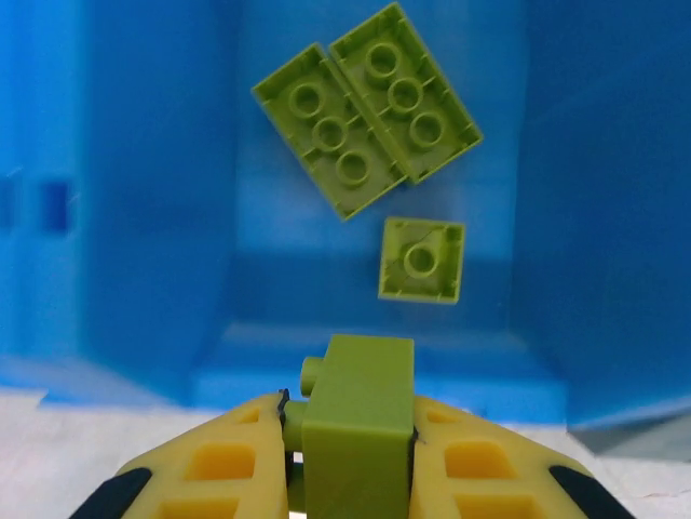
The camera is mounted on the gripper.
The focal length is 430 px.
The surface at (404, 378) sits 8.0 cm from the camera.
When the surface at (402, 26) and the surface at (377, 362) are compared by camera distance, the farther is the surface at (402, 26).
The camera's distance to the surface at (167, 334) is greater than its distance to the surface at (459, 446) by 5.6 cm.
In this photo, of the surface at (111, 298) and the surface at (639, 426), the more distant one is the surface at (639, 426).
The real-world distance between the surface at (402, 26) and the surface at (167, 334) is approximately 13.7 cm.
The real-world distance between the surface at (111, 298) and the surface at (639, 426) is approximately 15.9 cm.
